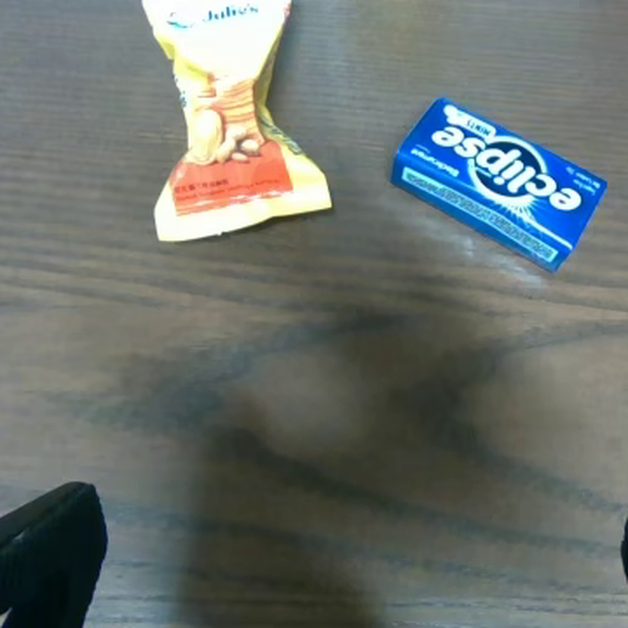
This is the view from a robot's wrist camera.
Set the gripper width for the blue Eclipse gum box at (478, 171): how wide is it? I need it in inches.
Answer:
1.5 inches
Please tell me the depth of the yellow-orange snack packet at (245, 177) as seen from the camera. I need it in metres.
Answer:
0.210 metres
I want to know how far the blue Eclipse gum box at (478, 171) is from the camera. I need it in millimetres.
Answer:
216 millimetres
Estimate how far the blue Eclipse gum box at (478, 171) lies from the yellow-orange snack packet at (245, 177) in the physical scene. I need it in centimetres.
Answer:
8.8 centimetres
